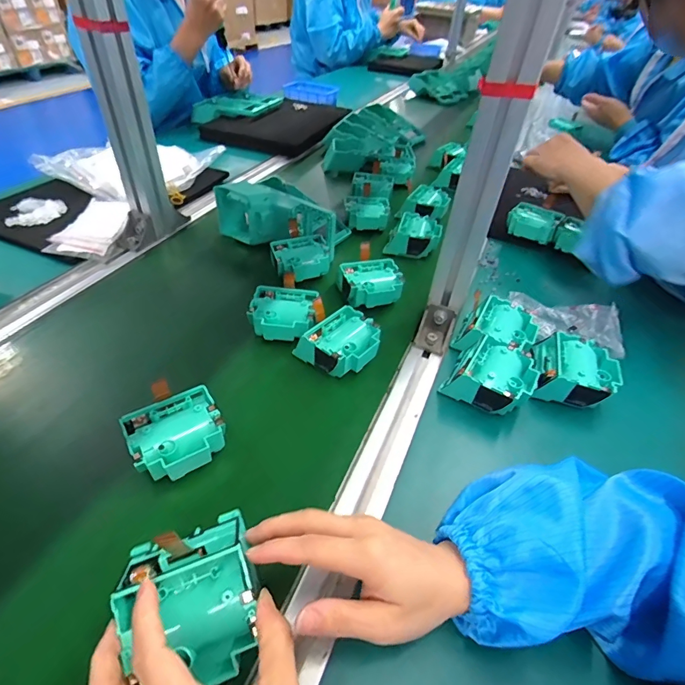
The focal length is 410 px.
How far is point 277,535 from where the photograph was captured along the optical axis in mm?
259

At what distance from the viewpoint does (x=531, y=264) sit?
0.630 m

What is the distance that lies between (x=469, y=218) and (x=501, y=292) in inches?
7.57

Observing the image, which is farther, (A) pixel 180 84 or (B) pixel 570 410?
(A) pixel 180 84

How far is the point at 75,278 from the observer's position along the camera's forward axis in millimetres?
539

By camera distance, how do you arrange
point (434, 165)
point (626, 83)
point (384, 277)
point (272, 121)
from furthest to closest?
point (626, 83) > point (272, 121) > point (434, 165) > point (384, 277)

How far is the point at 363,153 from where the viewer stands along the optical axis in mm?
861

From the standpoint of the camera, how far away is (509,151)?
1.203 ft

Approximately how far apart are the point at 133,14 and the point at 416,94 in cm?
92.4

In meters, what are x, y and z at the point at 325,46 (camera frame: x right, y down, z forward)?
(-0.075, -1.277, 1.784)

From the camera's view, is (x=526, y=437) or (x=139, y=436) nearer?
(x=139, y=436)

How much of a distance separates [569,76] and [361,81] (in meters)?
0.796

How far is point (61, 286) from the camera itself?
1.727ft

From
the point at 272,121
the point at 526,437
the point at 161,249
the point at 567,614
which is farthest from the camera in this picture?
the point at 272,121

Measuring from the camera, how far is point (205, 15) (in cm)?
87.7

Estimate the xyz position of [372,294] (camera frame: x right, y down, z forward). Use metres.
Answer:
(0.038, -0.059, 0.513)

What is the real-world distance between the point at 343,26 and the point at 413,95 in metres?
0.554

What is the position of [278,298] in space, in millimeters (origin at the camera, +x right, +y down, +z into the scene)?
(-75, -52, 489)

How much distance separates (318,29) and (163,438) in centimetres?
198.6

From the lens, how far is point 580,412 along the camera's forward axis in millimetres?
427

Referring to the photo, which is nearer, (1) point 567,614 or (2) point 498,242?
(1) point 567,614

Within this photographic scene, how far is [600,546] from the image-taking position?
271mm

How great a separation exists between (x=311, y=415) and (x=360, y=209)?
399mm
